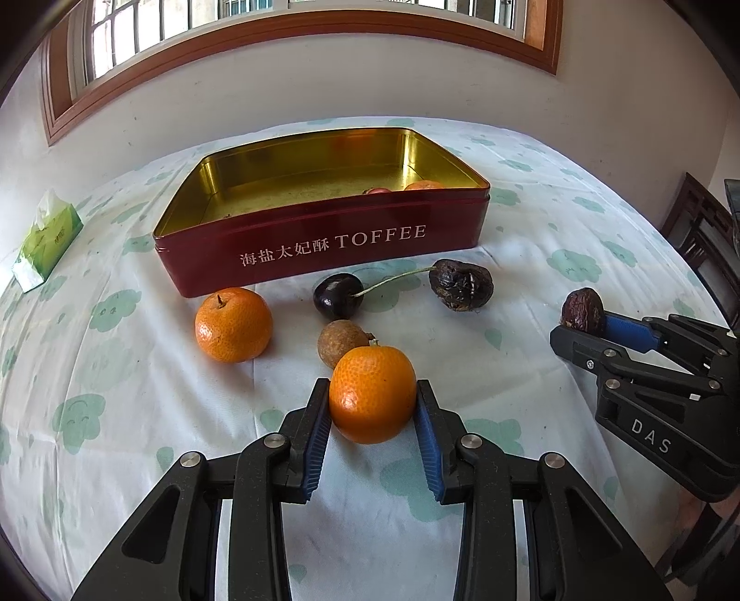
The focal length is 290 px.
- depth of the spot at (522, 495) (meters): 0.062
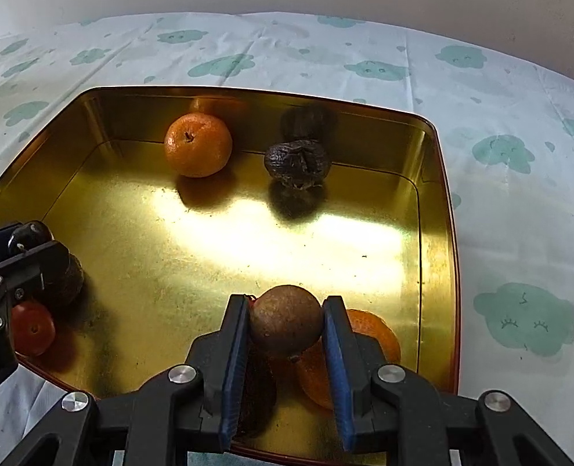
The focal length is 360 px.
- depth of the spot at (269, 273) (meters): 0.181
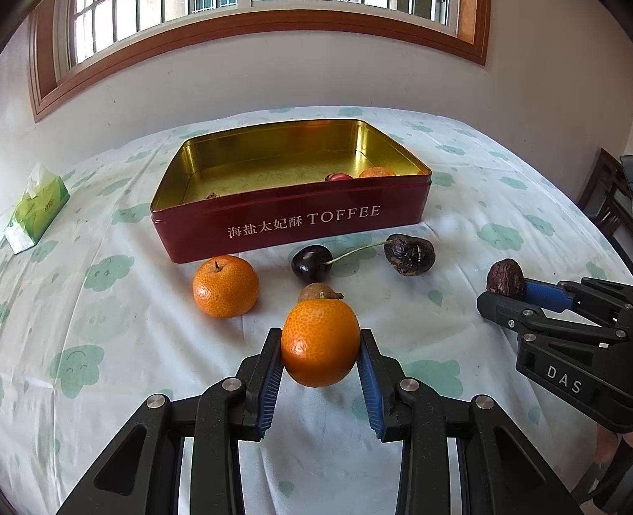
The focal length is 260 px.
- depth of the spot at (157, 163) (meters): 0.347
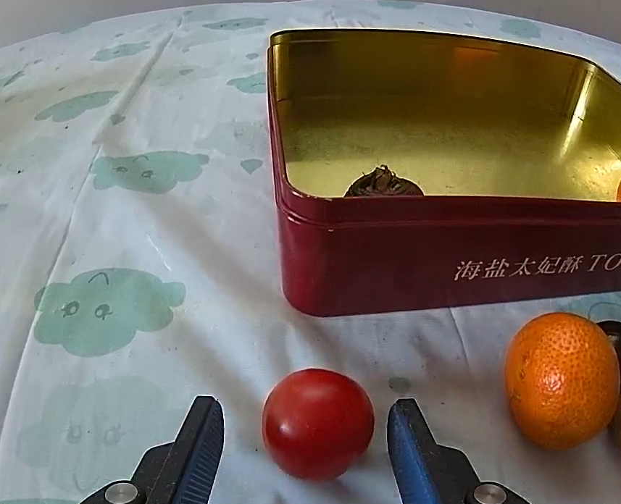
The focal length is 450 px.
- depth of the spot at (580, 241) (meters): 0.144
